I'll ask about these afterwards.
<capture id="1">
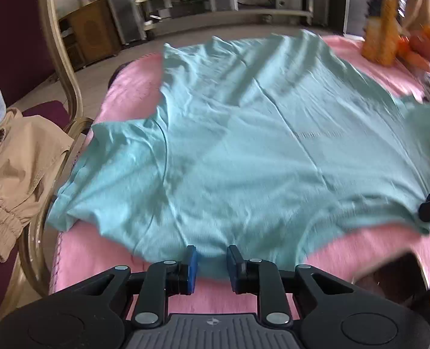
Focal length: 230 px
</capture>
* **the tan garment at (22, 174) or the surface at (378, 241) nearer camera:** the surface at (378, 241)
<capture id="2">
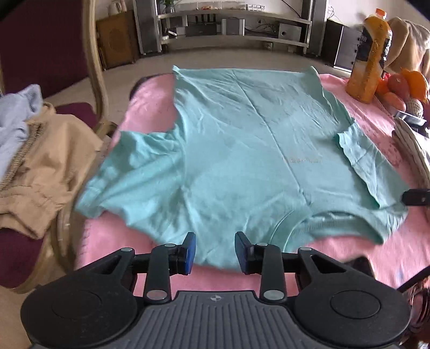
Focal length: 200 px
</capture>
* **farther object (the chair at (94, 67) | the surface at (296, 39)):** the surface at (296, 39)
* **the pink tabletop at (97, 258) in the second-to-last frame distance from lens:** 16.3 cm
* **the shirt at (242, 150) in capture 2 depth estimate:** 26.0 cm
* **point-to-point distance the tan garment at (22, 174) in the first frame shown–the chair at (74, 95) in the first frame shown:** 21.7 cm
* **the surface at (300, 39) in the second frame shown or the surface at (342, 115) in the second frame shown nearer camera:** the surface at (342, 115) in the second frame shown
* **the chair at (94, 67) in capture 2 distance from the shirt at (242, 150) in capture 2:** 34.9 cm
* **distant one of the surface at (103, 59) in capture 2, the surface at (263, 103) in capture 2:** the surface at (103, 59) in capture 2
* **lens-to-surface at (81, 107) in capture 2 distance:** 30.8 cm
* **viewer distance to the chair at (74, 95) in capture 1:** 33.7 cm
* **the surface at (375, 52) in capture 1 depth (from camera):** 35.3 cm
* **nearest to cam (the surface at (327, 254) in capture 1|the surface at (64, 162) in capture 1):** the surface at (327, 254) in capture 1
